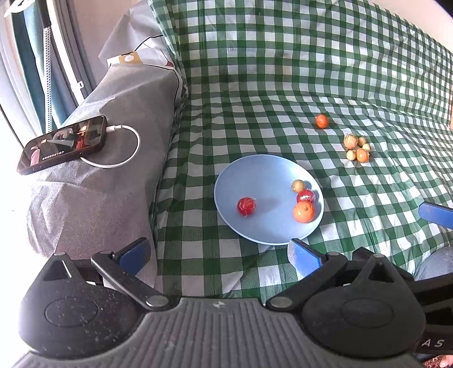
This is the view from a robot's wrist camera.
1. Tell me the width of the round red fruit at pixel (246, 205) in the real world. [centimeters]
3.0 centimeters
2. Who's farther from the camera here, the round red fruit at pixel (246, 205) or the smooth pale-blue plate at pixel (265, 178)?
the smooth pale-blue plate
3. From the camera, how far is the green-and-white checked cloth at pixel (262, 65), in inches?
22.5 inches
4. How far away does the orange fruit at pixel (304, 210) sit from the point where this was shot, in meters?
0.320 meters
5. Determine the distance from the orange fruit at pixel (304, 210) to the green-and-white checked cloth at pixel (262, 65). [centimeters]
48.9 centimeters
